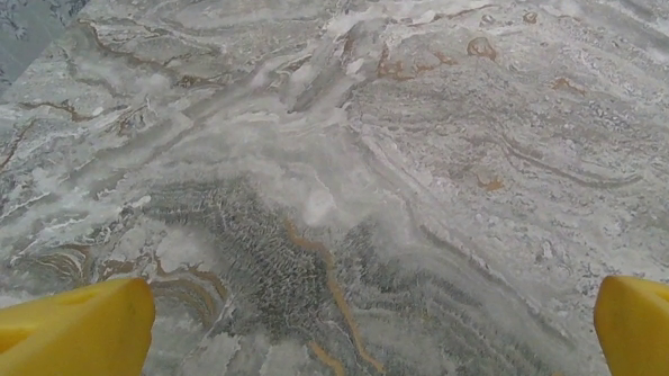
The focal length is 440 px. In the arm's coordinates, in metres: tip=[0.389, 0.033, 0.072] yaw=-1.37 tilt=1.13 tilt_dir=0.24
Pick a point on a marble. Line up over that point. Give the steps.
Marble: at (376, 131)
Going straight down, the gripper lands at: (384, 364)
Gap right in the picture ≈ -0.001 m
Gap up in the picture ≈ 0.090 m
Picture right, in the arm's axes = (cos(yaw), sin(yaw)) = (cos(-1.37), sin(-1.37)) = (0.199, -0.980)
Picture up, in the arm's axes = (-sin(yaw), cos(yaw)) = (0.980, 0.199)
Move = gap right × picture right + gap up × picture up = -0.001 × (0.199, -0.980) + 0.090 × (0.980, 0.199) = (0.088, 0.019) m
New position = tip + move = (0.389, 0.033) + (0.088, 0.019) = (0.477, 0.052) m
Distance to move = √(0.088² + 0.019²) = 0.090 m
Lined up already (within 0.02 m)? 0.090 ≥ 0.02, so no
